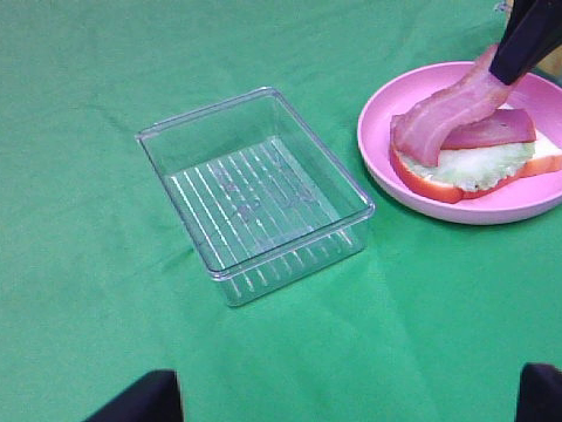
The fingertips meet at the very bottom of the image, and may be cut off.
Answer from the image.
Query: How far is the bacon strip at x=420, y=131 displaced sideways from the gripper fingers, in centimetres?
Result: 7.0cm right
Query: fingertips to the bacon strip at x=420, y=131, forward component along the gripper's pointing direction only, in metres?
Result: Around 0.404m
